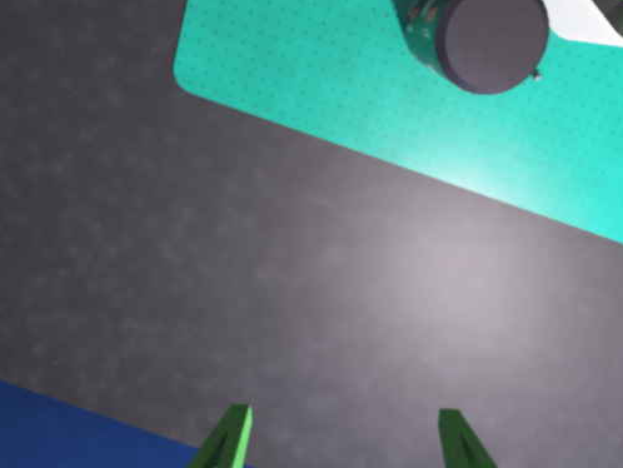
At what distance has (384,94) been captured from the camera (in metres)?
0.371

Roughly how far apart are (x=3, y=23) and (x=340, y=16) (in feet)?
0.780

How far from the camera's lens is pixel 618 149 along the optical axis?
0.377 metres

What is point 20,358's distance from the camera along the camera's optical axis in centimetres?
48.8

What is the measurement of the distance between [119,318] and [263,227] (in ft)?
0.525

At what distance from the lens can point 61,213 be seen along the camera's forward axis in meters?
0.426

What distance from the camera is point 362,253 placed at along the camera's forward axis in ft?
1.397

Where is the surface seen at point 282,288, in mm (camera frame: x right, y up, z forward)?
(-25, -47, 444)

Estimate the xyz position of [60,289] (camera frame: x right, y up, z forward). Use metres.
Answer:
(-0.217, -0.048, 0.455)

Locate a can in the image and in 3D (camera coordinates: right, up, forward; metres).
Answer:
[479,33], at (0.077, 0.092, 0.228)

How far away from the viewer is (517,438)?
1.636 feet

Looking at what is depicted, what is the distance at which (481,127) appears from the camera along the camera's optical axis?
0.377m

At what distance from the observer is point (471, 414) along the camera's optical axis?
1.605 feet

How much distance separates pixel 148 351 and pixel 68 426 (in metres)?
0.104
